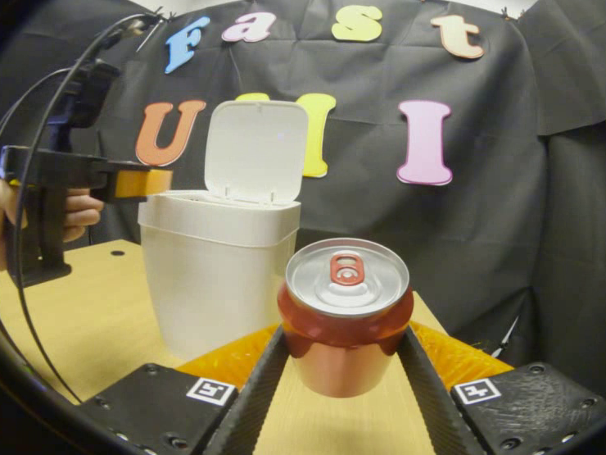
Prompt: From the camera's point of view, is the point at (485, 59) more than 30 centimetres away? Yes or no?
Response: Yes.

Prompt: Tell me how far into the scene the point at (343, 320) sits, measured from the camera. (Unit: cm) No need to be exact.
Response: Around 10 centimetres.

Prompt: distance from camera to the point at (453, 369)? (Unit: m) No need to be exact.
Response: Around 0.08 metres.

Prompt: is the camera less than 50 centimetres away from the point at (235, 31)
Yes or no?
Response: No.

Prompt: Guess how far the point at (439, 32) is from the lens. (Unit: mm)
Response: Around 601 millimetres.

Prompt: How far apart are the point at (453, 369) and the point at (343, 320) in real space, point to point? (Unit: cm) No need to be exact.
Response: Around 5 centimetres.

